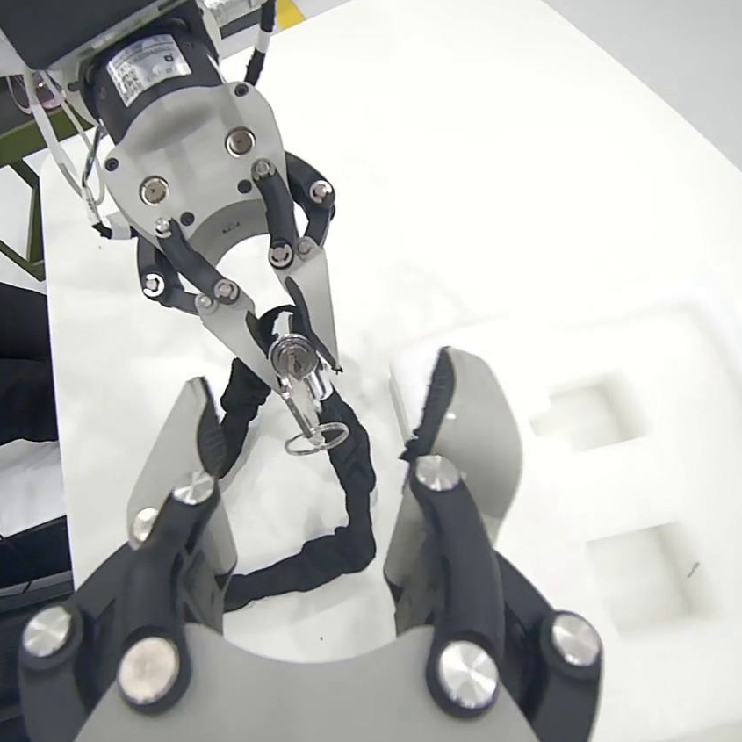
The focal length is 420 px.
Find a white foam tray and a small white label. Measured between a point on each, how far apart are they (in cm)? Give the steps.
White foam tray: pixel (674, 514), depth ≈ 21.9 cm
Small white label: pixel (154, 60), depth ≈ 14.9 cm
Difference across the image ≈ 31.8 cm
Depth difference = 21.9 - 14.9 = 7.0 cm
Straight-line distance = √(difference across the image² + depth difference²) = √(31.8² + 7.0²) = 32.6 cm
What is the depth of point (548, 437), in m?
0.25
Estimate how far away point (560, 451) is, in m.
0.24
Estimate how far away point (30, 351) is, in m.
0.67
